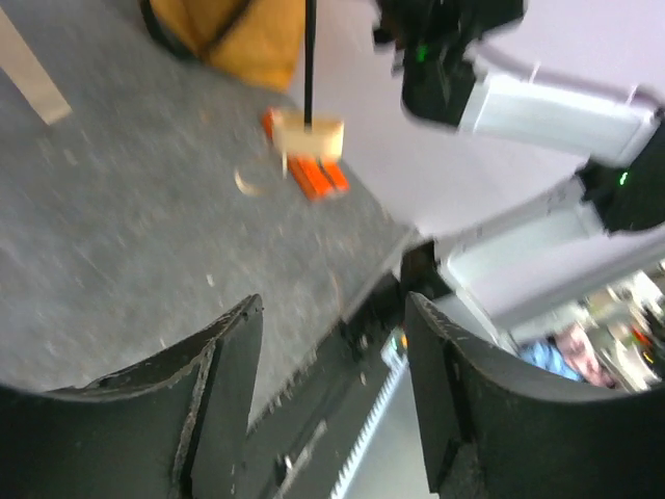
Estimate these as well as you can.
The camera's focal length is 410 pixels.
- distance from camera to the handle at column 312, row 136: 30 centimeters
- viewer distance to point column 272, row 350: 49 centimeters
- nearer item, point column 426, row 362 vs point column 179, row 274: point column 426, row 362
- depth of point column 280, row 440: 43 centimeters
